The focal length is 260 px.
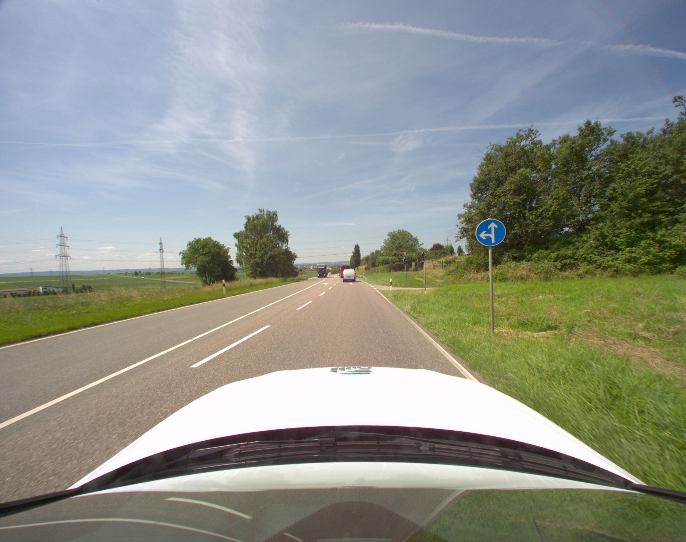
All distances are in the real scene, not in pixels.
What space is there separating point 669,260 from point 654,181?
16.0 ft

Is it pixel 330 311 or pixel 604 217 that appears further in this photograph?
pixel 604 217

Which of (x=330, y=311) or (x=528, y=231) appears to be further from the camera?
(x=528, y=231)

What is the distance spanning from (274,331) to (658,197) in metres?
23.3

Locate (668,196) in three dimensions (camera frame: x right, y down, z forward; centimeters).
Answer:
(2026, -456, 1619)

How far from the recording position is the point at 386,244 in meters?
78.2

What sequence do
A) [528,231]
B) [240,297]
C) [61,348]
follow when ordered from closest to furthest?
1. [61,348]
2. [240,297]
3. [528,231]

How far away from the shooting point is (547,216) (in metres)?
18.7

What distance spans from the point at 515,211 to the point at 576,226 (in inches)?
215

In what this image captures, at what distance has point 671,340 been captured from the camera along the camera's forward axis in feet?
13.9

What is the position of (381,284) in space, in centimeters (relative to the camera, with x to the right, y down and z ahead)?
(384, 166, 2939)

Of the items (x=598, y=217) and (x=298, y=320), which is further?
(x=598, y=217)

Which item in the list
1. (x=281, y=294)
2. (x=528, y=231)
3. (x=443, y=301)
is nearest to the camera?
(x=443, y=301)

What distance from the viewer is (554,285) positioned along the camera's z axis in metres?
11.2

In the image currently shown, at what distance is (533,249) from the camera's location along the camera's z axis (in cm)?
2057

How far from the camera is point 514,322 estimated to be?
6.67 meters

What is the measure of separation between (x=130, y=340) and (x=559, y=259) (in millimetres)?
23249

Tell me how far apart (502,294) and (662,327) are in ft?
18.7

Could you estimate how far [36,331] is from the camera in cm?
673

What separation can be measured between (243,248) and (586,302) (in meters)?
50.3

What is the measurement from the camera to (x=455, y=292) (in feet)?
42.8

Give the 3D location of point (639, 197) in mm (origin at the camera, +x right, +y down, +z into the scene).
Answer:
(18426, -4465, 16200)

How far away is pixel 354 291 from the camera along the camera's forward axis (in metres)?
20.4
